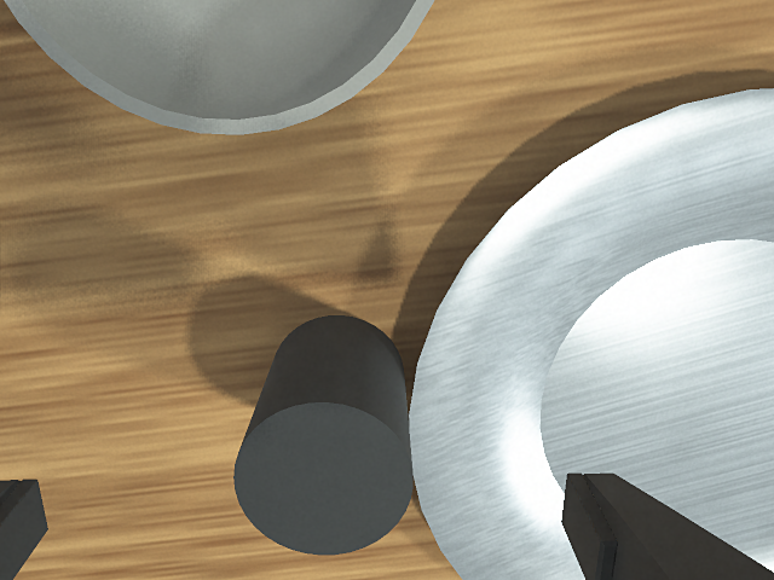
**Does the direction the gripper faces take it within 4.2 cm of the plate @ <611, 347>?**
No

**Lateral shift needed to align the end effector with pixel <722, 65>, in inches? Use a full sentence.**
The sideways correction needed to align the end effector with pixel <722, 65> is 3.7 in to the right.

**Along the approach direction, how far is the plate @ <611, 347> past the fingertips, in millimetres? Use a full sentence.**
In the gripper's forward direction, the gap from the tips to the plate @ <611, 347> measures 69 mm.

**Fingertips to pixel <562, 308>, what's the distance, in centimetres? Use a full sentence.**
The gap between the jaw tips and pixel <562, 308> is about 8.9 cm.

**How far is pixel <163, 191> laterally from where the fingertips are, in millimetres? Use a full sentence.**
The arm's lateral step to align the jaws with pixel <163, 191> is 41 mm to the left.

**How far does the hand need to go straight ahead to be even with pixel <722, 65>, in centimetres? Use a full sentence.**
Along where the gripper points, the separation between its tips and pixel <722, 65> is 7.4 cm.

